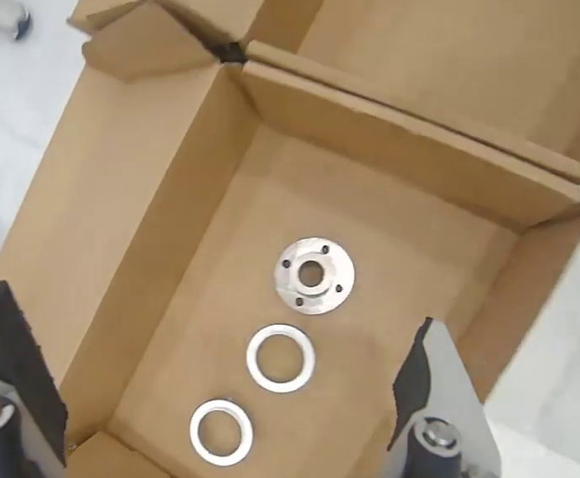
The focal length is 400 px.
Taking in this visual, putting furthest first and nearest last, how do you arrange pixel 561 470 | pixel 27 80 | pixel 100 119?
pixel 27 80 > pixel 100 119 > pixel 561 470

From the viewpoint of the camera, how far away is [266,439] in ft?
0.94

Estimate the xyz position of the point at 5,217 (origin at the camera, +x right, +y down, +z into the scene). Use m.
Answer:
(-0.904, -0.084, 1.163)

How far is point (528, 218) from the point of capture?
27.3 centimetres

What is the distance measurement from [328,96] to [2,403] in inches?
9.36

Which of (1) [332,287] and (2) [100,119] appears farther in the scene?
(2) [100,119]

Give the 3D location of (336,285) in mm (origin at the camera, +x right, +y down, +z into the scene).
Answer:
(33, 34, 294)

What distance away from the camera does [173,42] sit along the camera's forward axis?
0.29 m

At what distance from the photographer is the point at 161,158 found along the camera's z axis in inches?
10.87

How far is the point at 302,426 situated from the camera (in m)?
0.29

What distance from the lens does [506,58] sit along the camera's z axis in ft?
1.03

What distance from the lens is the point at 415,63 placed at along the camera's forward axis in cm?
32.3

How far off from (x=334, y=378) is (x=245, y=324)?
0.253 ft

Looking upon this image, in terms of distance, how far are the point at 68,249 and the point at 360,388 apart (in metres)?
0.29

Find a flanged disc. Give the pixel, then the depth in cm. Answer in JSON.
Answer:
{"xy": [316, 276], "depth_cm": 29.6}

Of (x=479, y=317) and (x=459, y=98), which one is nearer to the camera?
(x=479, y=317)

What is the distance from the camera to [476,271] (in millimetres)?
290

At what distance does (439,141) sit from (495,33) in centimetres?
12.9
